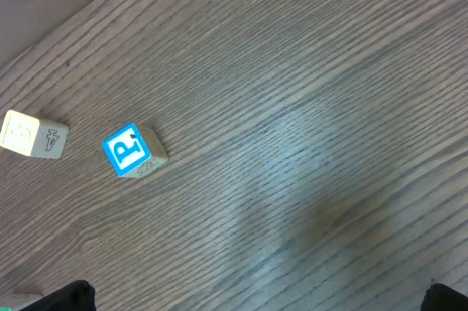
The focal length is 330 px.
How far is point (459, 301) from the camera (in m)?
0.080
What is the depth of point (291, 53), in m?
0.246
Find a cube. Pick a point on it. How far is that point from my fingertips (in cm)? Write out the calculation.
Where the fingertips would meet: pixel (265, 299), depth ≈ 9.5 cm
Cube: pixel (32, 136), depth ≈ 24.4 cm
Forward = object depth − fingertip depth = 24.4 − 9.5 = 14.9 cm
Right of the fingertips ≈ -17.6 cm
Down from the fingertips ≈ -6.8 cm
Straight-line distance = √(forward² + right² + down²) = √(14.9² + (-17.6)² + (-6.8)²) = 24.0 cm
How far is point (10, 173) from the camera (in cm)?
28.2
